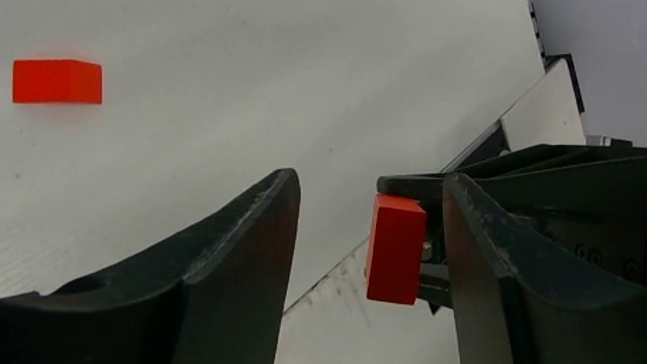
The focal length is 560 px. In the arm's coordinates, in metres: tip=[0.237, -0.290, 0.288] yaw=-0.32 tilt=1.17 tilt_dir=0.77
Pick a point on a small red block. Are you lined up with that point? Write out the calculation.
Small red block: pixel (43, 81)
Spot straight below the gripper: (57, 168)
Gap right in the image ≈ -0.014 m
Gap up in the image ≈ 0.049 m
Image right, in the arm's axes = (cos(yaw), sin(yaw)) = (cos(-0.32), sin(-0.32)) = (0.949, -0.315)
Image up, in the arm's axes = (-sin(yaw), cos(yaw)) = (0.315, 0.949)
Move = gap right × image right + gap up × image up = -0.014 × (0.949, -0.315) + 0.049 × (0.315, 0.949) = (0.002, 0.051) m
Goal = tip + move = (0.237, -0.290) + (0.002, 0.051) = (0.239, -0.239) m
Distance to move = √(0.002² + 0.051²) = 0.051 m
Lined up (within 0.02 m)? 0.051 ≥ 0.02, so no
